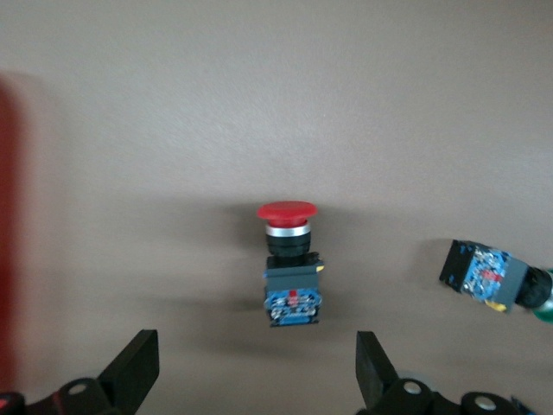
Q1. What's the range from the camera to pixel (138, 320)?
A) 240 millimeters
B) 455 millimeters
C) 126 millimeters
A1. A

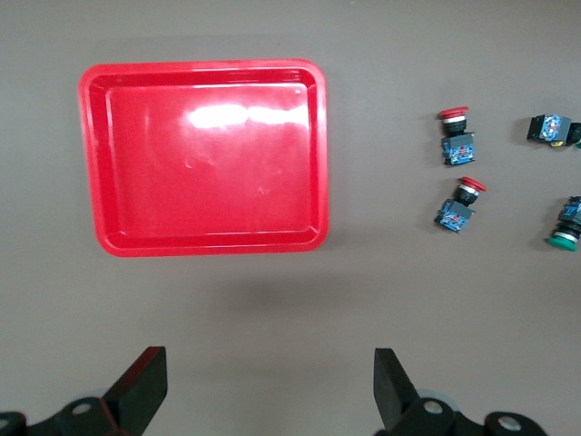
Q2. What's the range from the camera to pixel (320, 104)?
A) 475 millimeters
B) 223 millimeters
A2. A

